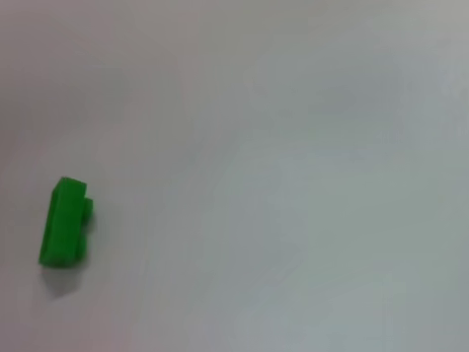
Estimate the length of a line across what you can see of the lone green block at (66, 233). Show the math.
Real size ~ 3.4 cm
Edges: (60, 268), (76, 179)
Size in pixels = sqrt((76 - 60)**2 + (268 - 179)**2) = 90 px
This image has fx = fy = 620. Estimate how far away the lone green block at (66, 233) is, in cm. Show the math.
Distance = focal length * real size / size in pixels = 620 * 3.4 / 90 = 23.4 cm
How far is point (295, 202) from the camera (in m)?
0.24
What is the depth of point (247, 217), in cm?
24.3
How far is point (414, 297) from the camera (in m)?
0.23
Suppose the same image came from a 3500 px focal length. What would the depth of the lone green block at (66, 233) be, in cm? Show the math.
Distance = focal length * real size / size in pixels = 3500 * 3.4 / 90 = 132.2 cm
